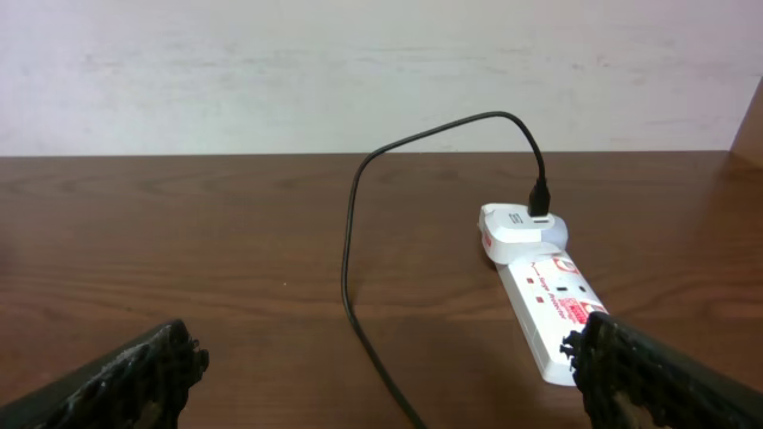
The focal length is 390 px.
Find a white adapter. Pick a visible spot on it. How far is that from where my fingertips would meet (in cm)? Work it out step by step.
Where the fingertips would meet: pixel (377, 354), depth ~ 9.5 cm
White adapter: pixel (554, 302), depth ~ 29.5 cm
Forward = object depth - fingertip depth = 29.5 - 9.5 = 20.0 cm
Right of the fingertips ~ 13.6 cm
Down from the fingertips ~ 3.4 cm
Total distance = sqrt(forward**2 + right**2 + down**2) = sqrt(20.0**2 + 13.6**2 + 3.4**2) = 24.4 cm
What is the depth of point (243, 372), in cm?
27.4
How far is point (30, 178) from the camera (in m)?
0.56
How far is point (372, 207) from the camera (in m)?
0.46
